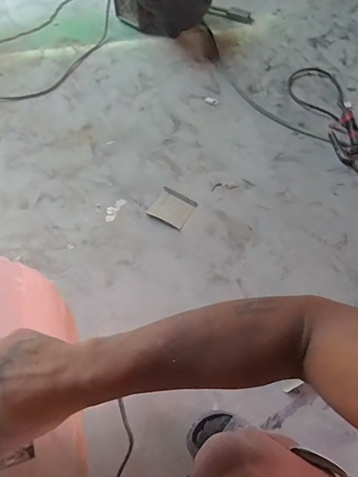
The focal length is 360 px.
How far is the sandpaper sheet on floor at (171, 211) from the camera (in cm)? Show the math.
Edges: (155, 199), (189, 217)
Physical size ≈ 11.3 cm
Size in pixels = √((189 − 155)² + (217 − 199)²) = 38 px
Depth = focal length × physical size ÷ size in pixels = 360 × 11.3 ÷ 38 = 107.1 cm
